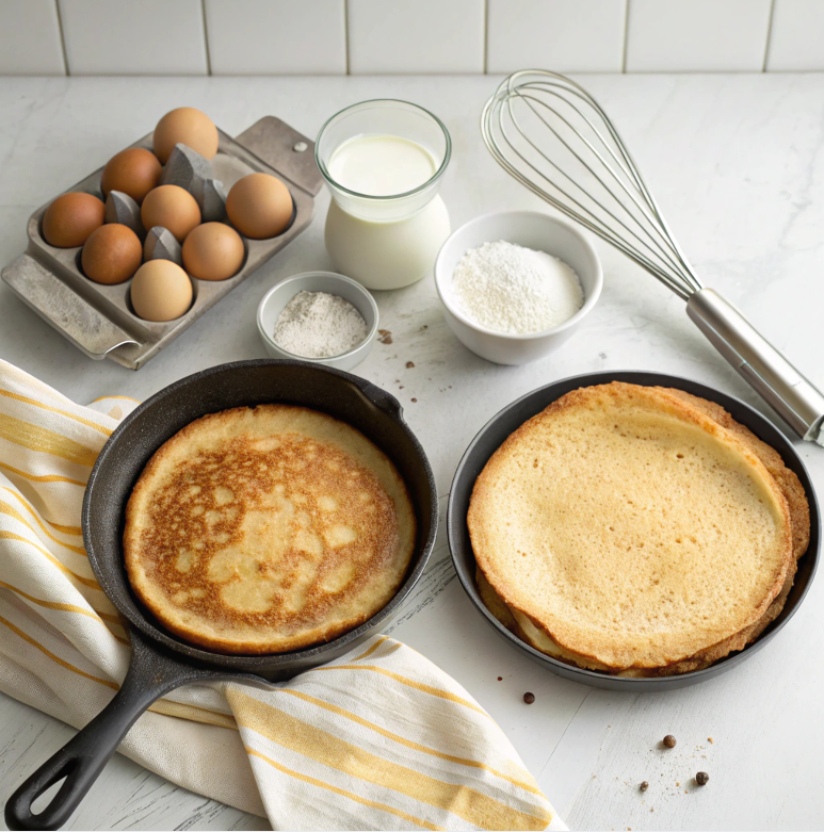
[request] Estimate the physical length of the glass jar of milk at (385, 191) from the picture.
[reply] 12.5 centimetres.
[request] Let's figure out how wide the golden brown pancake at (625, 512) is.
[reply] 18.9 centimetres.
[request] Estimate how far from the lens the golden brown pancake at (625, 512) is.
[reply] 72.8 centimetres.
